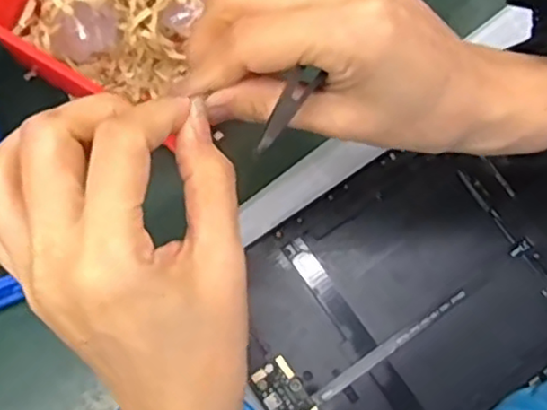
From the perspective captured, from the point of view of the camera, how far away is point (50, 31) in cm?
36.3

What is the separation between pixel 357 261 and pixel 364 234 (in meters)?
0.02

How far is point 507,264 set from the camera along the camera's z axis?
371 mm

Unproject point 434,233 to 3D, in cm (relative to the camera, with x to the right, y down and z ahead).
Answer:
(9.3, 1.7, 37.7)

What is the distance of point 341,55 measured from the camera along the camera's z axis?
0.23m

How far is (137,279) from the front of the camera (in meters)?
0.20

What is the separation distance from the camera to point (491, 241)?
1.230 ft

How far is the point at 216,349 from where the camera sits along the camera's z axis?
0.730 ft

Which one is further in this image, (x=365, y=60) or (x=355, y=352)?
(x=355, y=352)

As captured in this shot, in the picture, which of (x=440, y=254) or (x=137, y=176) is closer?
(x=137, y=176)

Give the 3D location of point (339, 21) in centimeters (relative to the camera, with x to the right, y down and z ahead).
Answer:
(2.2, -6.1, 22.1)

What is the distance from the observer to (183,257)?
224mm

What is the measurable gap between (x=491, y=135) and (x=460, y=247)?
4.71 inches

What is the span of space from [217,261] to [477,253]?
0.660 feet

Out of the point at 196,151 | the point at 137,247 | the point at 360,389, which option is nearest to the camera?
the point at 137,247

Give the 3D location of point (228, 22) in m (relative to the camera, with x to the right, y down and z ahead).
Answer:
(-0.016, -0.067, 0.246)

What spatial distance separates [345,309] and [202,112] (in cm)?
16.9

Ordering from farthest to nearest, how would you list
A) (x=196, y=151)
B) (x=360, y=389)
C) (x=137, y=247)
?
(x=360, y=389) > (x=196, y=151) > (x=137, y=247)

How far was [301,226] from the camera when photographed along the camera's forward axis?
37.6cm

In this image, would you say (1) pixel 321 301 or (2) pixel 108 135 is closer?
(2) pixel 108 135

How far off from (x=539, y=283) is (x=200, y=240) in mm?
229

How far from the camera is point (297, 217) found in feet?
1.24

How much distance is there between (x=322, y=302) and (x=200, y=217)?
0.513ft
